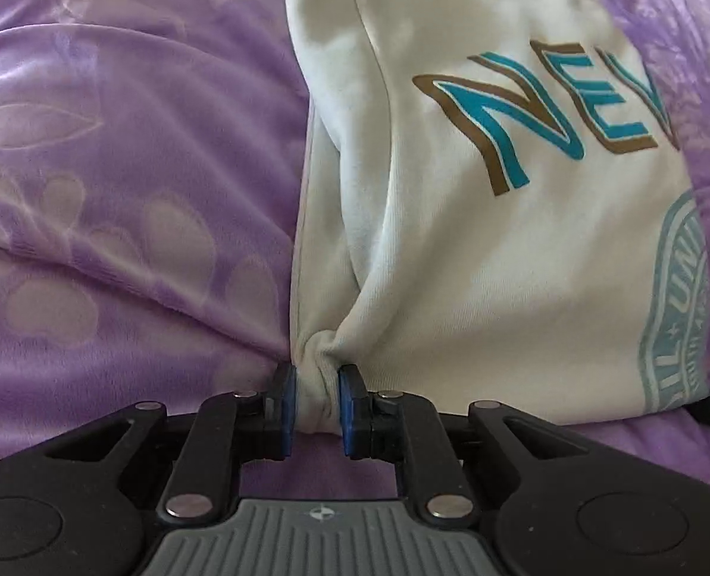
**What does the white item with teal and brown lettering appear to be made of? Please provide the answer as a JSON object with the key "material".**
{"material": "fabric"}

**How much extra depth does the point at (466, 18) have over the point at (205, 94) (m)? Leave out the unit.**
0.041

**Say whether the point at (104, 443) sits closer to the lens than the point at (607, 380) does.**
Yes.

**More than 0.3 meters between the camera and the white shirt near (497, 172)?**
No.

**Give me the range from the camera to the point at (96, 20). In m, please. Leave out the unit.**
0.166

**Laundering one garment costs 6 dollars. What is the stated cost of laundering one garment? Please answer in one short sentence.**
The stated cost is 6 dollars.

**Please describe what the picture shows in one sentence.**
A black two-fingered gripper is positioned at the edge of a white garment with teal and brown lettering, which lies on a purple patterned cloth.

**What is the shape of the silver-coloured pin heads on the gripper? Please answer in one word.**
Round

